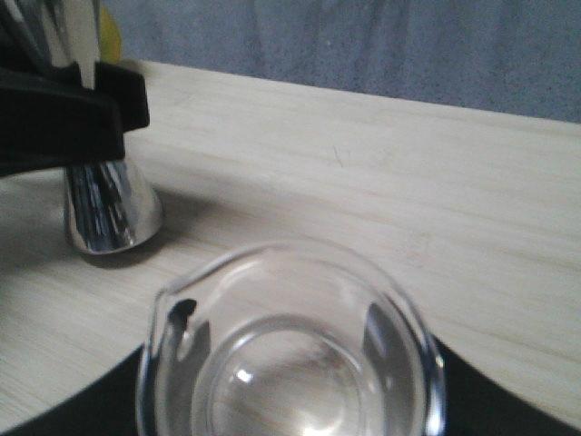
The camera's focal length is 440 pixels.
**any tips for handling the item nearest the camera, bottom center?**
grip gently, could be breakable

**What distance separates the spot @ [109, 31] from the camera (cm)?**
30 centimetres

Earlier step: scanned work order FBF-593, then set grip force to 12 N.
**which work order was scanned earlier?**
FBF-593

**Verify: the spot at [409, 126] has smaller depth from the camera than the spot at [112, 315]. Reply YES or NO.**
NO

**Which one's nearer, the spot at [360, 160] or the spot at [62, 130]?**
the spot at [62, 130]

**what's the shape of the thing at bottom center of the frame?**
round, with curved sides

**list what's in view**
A clear see-through round object, a shiny silver piece with a flared base, a bit of something yellow, black gripper parts, a pale wood-look surface and a grey-blue backdrop.

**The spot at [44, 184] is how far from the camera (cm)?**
23 centimetres

